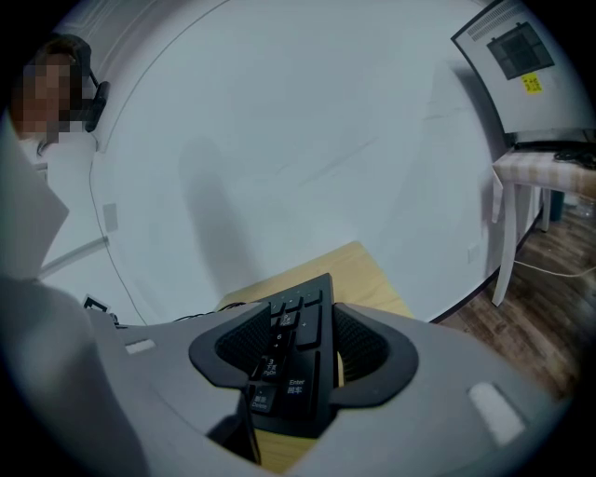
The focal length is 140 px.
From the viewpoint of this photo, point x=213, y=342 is five centimetres away.
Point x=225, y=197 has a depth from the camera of forty centimetres.
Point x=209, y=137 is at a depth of thirty-four centimetres.
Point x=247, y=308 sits nine centimetres from the camera.
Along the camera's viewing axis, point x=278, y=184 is thirty-seven centimetres out.
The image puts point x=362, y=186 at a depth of thirty-five centimetres.
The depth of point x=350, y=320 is eight centimetres.
